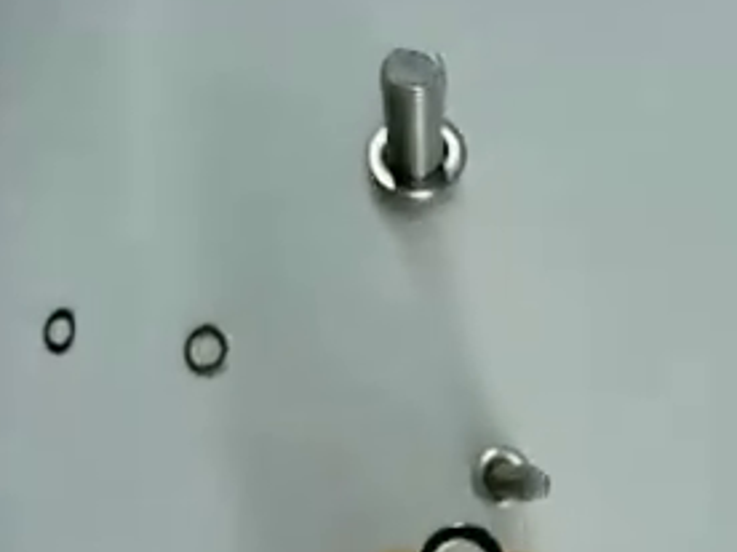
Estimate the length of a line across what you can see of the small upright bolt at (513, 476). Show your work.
Physical size ≈ 2.5 cm
Edges: (476, 476), (548, 476)
Size in pixels = 548 - 476 = 72 px
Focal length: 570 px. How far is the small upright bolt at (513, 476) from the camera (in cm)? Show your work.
Distance = focal length × physical size / size in pixels = 570 × 2.5 / 72 = 19.8 cm
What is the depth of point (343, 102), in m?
0.227
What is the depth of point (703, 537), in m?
0.183
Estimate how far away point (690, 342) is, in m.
0.203
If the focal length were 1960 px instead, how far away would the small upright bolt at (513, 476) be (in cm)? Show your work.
Distance = focal length × physical size / size in pixels = 1960 × 2.5 / 72 = 68.1 cm
